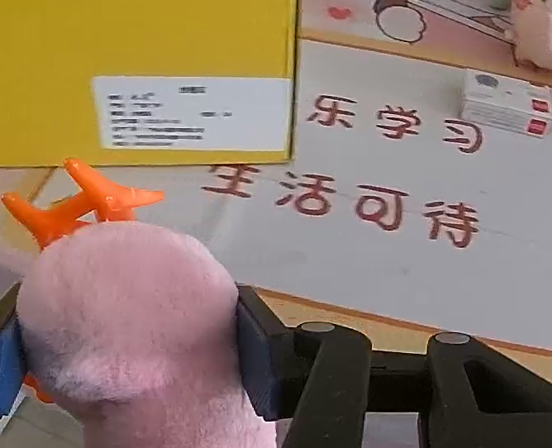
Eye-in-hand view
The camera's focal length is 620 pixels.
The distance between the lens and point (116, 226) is 0.123 m.
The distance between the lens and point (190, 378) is 0.114 m.
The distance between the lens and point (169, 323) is 0.114 m.
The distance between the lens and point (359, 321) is 0.251 m.
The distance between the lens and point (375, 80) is 0.353 m.
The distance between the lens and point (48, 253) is 0.119 m.
